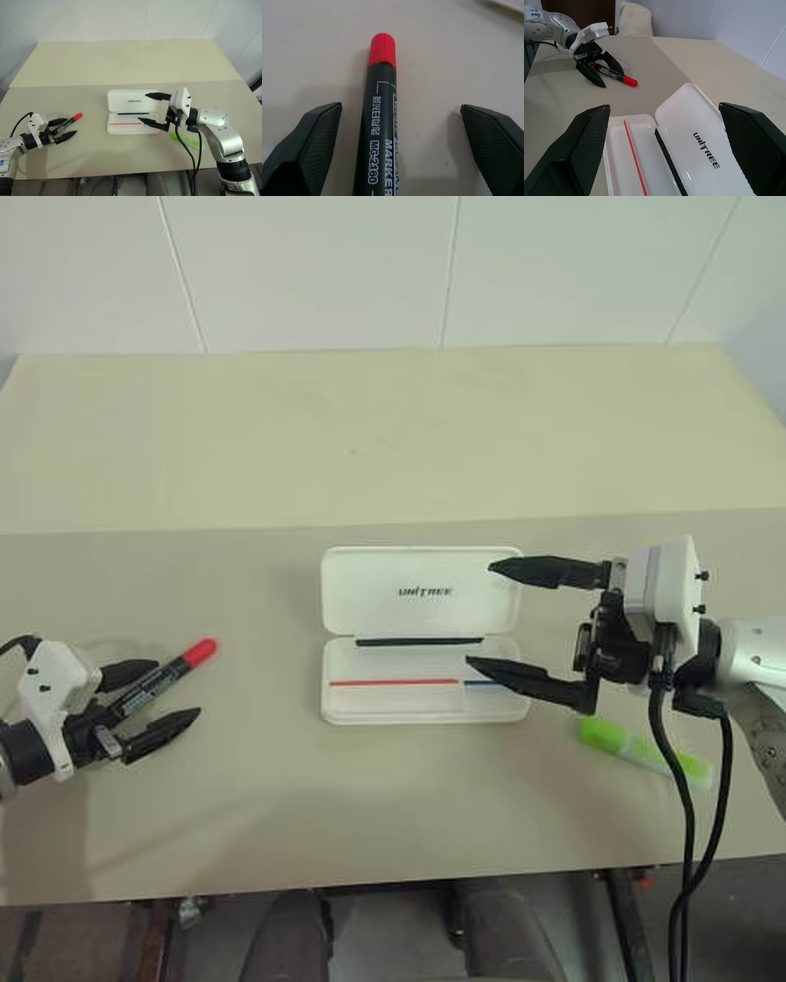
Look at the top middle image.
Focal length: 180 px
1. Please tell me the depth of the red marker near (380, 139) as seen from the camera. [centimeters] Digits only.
7.8
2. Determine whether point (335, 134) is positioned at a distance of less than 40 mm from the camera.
No.
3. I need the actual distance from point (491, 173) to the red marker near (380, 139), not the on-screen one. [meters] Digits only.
0.048
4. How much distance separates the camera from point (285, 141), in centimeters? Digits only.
6.0
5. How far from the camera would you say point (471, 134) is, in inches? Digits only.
3.4
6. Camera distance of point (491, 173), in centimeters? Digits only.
7.5
